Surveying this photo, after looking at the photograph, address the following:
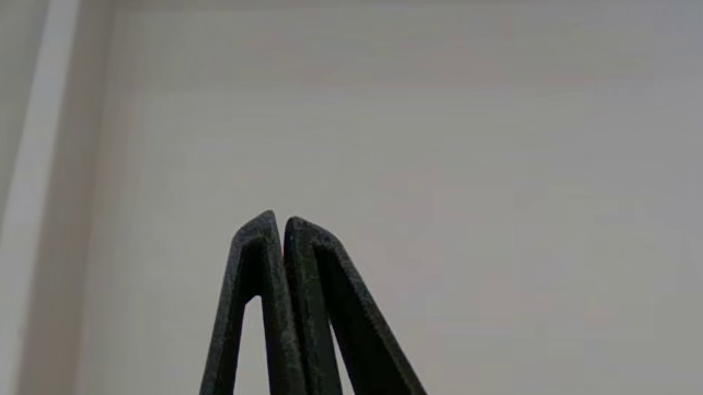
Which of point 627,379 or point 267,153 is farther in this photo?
point 267,153

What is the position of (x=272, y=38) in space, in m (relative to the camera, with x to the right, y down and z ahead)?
(-0.046, -0.089, 0.404)

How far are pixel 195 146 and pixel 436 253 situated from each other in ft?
0.417

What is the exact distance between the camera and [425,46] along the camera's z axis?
41.0 centimetres

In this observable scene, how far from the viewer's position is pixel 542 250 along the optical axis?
1.061ft

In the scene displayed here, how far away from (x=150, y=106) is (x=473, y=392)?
0.697 ft

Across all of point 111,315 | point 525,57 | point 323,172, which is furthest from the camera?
point 525,57

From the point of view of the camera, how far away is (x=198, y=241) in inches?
12.08

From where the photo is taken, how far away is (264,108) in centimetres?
36.6

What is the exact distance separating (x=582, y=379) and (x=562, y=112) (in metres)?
0.153

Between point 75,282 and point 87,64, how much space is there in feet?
0.392

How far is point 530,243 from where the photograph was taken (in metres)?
0.325

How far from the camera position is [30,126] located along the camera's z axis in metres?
0.278

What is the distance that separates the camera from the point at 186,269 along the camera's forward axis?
0.297m

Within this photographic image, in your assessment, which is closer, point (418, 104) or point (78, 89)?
point (78, 89)

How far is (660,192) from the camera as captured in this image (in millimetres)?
354

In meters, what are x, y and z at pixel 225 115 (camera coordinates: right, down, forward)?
(-0.066, -0.042, 0.361)

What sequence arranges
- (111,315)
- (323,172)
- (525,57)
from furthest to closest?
(525,57) > (323,172) > (111,315)

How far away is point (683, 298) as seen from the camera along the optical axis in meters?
0.314

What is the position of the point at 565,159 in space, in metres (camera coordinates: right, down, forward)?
(0.101, -0.017, 0.362)

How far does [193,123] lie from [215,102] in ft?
0.061

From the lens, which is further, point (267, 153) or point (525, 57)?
point (525, 57)

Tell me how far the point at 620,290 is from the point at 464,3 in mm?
203
